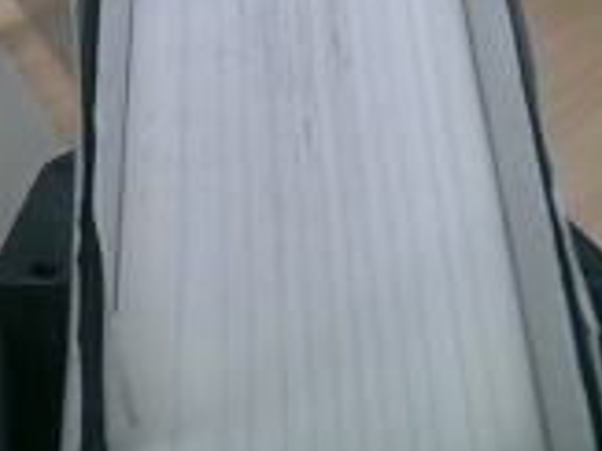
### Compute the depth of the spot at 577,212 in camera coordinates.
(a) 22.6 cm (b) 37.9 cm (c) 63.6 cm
b

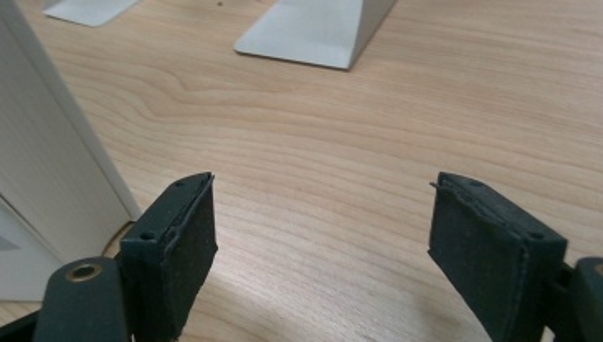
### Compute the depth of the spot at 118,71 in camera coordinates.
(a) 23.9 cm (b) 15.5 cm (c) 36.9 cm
a

